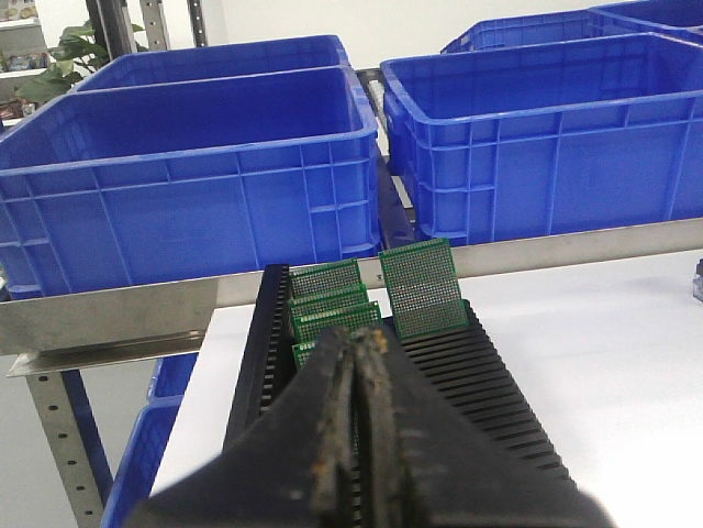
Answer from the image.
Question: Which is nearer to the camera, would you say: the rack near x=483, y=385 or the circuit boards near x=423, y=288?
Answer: the rack

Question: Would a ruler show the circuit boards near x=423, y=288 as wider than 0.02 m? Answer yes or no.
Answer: yes

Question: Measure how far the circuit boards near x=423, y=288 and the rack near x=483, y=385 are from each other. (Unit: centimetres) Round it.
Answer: 10 cm

